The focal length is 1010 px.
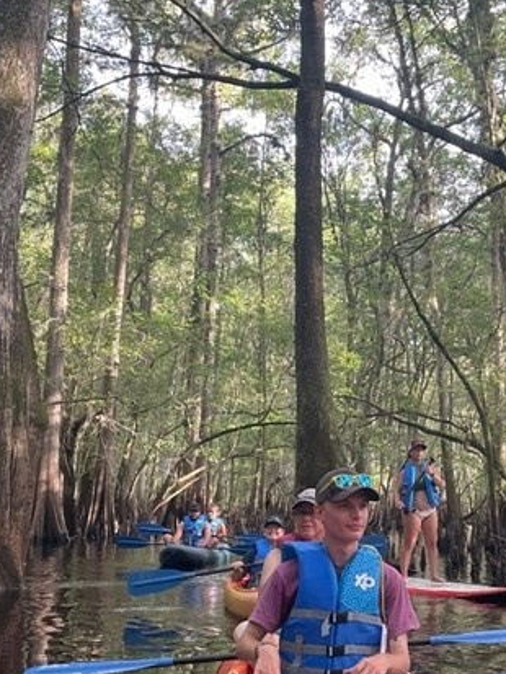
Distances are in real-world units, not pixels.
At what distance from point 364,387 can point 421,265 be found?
2.56m

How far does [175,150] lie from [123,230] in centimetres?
696

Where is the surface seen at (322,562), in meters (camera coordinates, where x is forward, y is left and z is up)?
(3.40, -0.24, -0.77)

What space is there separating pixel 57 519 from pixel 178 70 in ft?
25.7

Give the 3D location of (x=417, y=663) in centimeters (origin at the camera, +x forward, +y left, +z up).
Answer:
(560, -93, -185)

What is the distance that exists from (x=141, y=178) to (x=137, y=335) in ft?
17.3

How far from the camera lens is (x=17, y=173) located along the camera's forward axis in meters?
8.32

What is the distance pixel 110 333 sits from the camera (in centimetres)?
1868

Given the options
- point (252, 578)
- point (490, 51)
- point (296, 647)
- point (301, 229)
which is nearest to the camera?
point (296, 647)

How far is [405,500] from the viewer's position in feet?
32.1

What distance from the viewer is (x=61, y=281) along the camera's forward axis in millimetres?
16095

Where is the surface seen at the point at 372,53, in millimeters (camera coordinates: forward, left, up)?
(19663, -2344, 5508)

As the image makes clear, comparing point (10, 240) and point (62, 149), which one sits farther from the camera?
point (62, 149)

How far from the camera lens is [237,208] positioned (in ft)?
77.9

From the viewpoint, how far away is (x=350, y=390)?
20.5m

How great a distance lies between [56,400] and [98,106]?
716 centimetres

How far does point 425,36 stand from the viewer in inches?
653

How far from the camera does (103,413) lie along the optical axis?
715 inches

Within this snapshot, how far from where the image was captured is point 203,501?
861 inches

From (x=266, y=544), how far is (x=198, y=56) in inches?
274

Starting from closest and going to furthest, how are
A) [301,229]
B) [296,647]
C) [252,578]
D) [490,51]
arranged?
[296,647]
[252,578]
[301,229]
[490,51]

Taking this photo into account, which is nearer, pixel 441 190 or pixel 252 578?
pixel 252 578
